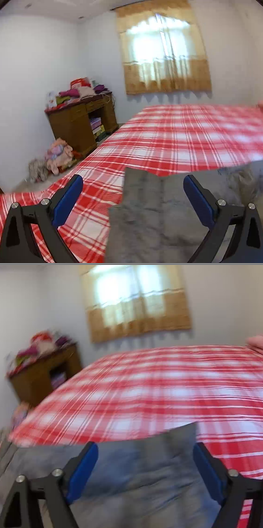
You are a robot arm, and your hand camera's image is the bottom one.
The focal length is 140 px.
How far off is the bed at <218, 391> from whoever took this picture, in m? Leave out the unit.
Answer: 0.410
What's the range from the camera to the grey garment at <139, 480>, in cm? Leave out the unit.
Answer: 19.8
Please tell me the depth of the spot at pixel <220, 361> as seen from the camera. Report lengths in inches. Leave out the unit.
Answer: 25.4
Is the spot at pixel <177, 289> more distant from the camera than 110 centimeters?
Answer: Yes
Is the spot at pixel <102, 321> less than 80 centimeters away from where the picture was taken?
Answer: No
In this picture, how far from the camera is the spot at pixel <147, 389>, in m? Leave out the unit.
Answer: 0.522
